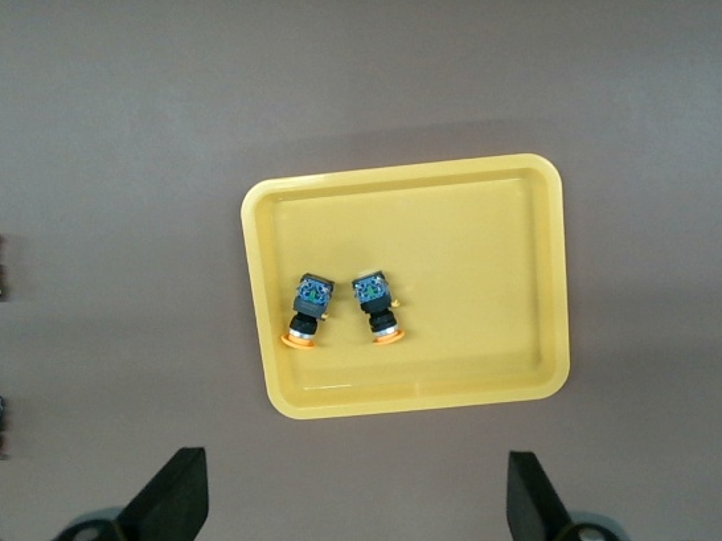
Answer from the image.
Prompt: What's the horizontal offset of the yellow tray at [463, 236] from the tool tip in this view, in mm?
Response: It's 86 mm to the right.

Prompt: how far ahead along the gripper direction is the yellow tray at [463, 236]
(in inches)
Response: 15.9 in forward.

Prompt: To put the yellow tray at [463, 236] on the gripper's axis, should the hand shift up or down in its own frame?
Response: You'd move up.

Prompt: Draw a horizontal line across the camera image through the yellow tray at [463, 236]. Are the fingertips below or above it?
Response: The fingertips appear below the yellow tray at [463, 236] in the camera image.

